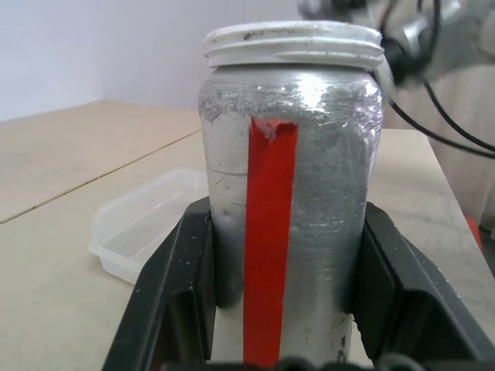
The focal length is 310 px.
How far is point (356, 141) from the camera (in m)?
0.062
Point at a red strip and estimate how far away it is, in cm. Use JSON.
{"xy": [272, 147], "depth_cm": 5.9}
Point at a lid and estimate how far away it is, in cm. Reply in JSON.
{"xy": [289, 42], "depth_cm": 5.8}
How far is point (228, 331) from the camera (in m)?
0.082
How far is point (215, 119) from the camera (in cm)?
6.7
